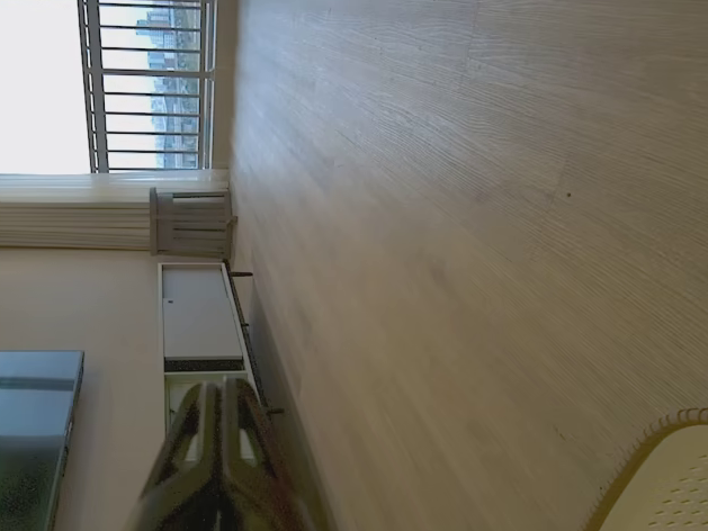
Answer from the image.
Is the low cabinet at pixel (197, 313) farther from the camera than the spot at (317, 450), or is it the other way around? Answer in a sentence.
The low cabinet at pixel (197, 313) lies farther out.
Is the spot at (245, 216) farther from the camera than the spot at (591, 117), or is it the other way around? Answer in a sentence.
The spot at (245, 216) lies farther out.
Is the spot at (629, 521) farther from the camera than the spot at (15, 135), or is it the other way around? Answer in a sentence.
The spot at (15, 135) lies farther out.
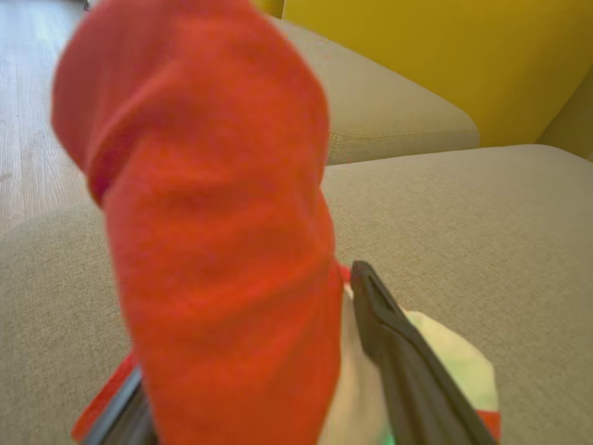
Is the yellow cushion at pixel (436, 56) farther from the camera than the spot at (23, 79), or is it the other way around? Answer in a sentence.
The spot at (23, 79) lies farther out.
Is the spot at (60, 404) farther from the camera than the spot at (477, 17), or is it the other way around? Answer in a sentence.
The spot at (477, 17) lies farther out.
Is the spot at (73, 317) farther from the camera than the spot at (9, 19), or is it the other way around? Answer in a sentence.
The spot at (9, 19) lies farther out.
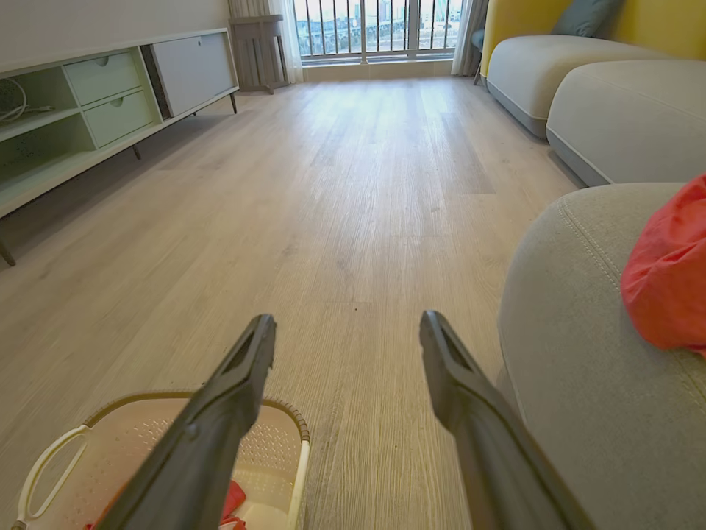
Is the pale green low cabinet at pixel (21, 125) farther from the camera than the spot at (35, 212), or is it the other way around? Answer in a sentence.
The spot at (35, 212) lies farther out.
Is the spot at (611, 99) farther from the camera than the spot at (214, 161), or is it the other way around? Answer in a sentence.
The spot at (214, 161) lies farther out.
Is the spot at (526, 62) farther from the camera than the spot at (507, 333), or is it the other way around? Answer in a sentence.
The spot at (526, 62) lies farther out.
